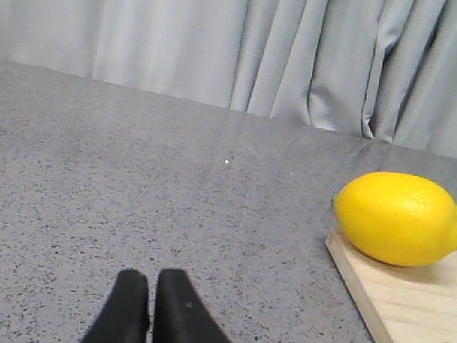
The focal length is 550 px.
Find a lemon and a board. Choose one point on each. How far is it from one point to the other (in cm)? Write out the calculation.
Lemon: at (399, 218), depth ≈ 38.0 cm
Board: at (436, 319), depth ≈ 35.9 cm
Offset across the image ≈ 6.4 cm
Depth offset = 38.0 - 35.9 = 2.1 cm
Straight-line distance = √(offset across the image² + depth offset²) = √(6.4² + 2.1²) = 6.7 cm
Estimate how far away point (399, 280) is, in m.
0.394
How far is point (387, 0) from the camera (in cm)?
69.7
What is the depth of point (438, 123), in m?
0.786
